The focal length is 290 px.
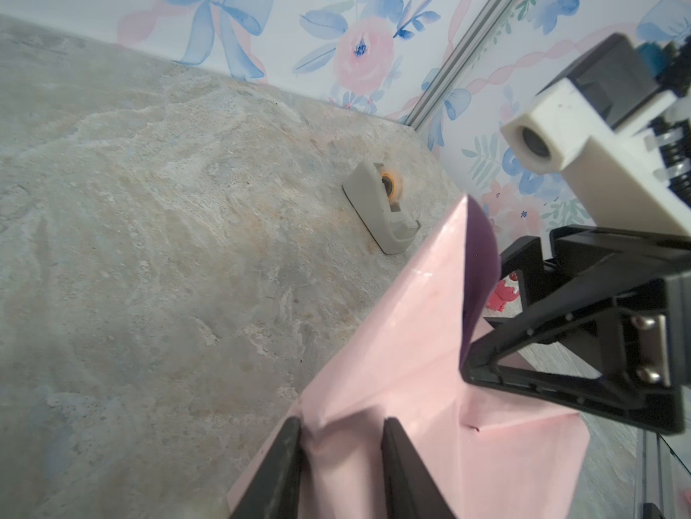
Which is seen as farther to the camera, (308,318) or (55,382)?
(308,318)

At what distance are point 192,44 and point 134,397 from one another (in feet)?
1.332

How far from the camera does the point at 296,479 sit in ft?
0.261

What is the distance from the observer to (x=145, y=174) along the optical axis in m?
0.252

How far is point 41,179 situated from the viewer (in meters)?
0.207

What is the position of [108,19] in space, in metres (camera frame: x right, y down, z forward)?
(-0.261, -0.247, 0.324)

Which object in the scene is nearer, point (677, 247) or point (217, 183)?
point (677, 247)

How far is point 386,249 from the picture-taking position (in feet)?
1.213

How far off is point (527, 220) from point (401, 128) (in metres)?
0.330

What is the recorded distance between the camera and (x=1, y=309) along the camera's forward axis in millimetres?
159

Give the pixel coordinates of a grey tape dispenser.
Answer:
[379, 206]

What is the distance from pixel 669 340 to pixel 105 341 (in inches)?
10.68

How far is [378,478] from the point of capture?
8.0cm

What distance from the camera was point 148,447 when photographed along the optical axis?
159 mm

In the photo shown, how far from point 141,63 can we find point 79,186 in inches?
7.37

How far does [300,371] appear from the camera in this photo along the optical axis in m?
0.227

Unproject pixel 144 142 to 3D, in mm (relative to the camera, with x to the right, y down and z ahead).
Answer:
(-186, -101, 270)

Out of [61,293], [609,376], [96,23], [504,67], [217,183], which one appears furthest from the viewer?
[504,67]
